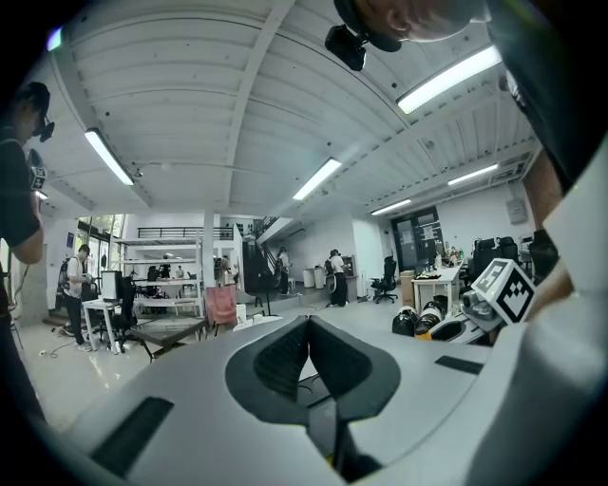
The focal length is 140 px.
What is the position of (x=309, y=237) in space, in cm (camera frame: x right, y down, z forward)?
(3.1, -26.1, 533.5)

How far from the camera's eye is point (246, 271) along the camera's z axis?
16.652 feet

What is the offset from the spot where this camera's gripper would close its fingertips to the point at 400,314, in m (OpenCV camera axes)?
(1.184, 0.855, 1.470)

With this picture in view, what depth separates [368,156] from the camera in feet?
7.034

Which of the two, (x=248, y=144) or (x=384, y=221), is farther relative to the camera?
(x=384, y=221)

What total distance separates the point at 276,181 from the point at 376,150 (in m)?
1.935

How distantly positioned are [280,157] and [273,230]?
3.585 metres

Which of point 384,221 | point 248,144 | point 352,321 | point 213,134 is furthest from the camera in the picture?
point 384,221

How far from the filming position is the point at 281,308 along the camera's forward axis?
3.495 m

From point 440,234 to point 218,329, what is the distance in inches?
270.75

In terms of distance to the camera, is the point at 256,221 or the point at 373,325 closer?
the point at 373,325

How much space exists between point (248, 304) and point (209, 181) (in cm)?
246.5

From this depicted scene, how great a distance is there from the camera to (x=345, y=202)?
4.116 meters

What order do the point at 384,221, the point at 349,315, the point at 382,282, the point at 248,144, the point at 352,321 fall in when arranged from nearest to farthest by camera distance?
the point at 248,144
the point at 352,321
the point at 349,315
the point at 382,282
the point at 384,221

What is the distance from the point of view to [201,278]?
2.774 m

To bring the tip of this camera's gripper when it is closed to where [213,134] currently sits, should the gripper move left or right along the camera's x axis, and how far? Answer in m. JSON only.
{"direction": "left", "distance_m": 1.235}

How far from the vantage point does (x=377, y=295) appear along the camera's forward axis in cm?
378.2

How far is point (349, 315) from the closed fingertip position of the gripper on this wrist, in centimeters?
325.7

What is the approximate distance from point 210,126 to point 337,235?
401.9cm

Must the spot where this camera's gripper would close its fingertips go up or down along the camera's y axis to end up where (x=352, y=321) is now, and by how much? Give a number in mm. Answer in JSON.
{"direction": "down", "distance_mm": 1443}

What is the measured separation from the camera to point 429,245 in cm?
428.6

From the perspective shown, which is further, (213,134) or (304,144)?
(304,144)

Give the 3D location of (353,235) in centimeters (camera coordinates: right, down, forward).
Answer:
(131.7, -25.9, 406.8)

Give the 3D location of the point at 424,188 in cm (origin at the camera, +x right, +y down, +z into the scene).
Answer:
(300.4, -147.0, 301.7)

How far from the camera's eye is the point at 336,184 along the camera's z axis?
2831 millimetres

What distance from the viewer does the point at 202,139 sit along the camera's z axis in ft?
4.620

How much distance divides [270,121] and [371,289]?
4473 mm
